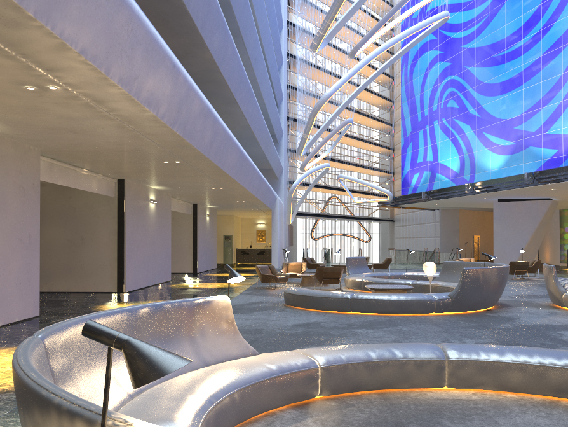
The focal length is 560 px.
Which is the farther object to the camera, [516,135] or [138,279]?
[516,135]

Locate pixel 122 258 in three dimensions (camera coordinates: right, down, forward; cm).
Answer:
(-488, 134, 1696)

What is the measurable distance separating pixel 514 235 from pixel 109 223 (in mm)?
24714

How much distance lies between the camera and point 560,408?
16.6ft

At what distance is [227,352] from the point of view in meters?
5.33

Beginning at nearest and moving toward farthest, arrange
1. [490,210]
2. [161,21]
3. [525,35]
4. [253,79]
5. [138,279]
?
1. [161,21]
2. [138,279]
3. [253,79]
4. [525,35]
5. [490,210]

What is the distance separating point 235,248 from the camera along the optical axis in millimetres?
41111

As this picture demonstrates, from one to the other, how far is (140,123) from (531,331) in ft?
24.3

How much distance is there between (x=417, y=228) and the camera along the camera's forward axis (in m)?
52.5

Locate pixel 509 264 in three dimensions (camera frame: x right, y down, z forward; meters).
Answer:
(9.16, 2.07, 22.75)

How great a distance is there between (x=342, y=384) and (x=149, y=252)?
1500 centimetres

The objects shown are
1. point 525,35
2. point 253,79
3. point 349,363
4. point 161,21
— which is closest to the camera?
point 349,363

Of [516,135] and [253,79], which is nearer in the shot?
[253,79]

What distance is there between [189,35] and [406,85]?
99.1 feet

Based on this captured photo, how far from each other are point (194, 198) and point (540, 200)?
2044 centimetres

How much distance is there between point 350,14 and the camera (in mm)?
21309

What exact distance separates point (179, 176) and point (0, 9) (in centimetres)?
1191

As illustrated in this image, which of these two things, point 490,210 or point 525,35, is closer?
point 525,35

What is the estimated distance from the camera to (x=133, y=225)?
58.0 feet

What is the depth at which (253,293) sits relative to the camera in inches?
660

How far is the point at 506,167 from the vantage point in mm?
30204

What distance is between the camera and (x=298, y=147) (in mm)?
28920

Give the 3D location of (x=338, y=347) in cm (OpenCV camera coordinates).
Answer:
(56, 139, 577)
